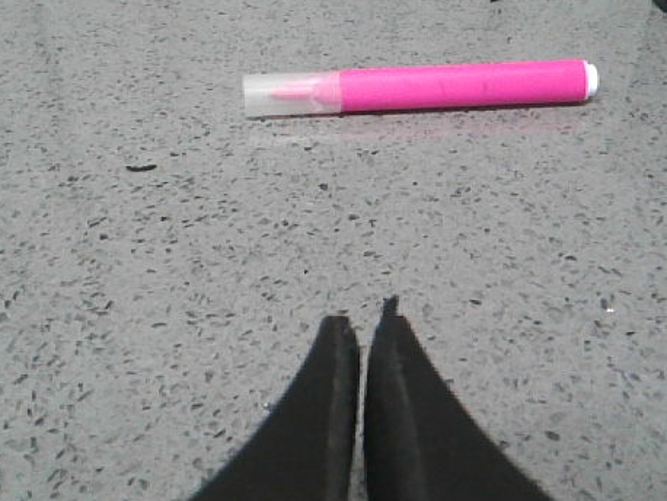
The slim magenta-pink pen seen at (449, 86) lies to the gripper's right.
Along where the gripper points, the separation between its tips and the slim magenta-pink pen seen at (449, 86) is 15.8 cm.
